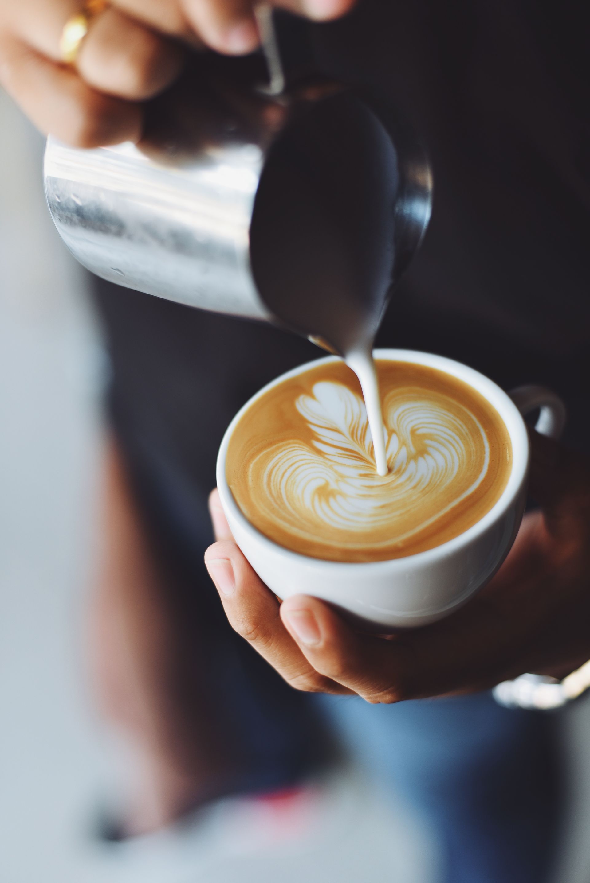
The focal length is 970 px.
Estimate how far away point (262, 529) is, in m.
0.326
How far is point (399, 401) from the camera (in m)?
0.372
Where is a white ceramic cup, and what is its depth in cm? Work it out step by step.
Location: (413, 572)
Endpoints: (278, 596), (564, 418)
Apparent span = sqrt((564 - 278)^2 + (596 - 418)^2) = 337 px
Physical span: about 11.0 cm
Depth = focal length * physical span / apparent span = 970 * 11.0 / 337 = 31.7 cm
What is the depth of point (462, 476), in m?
0.338
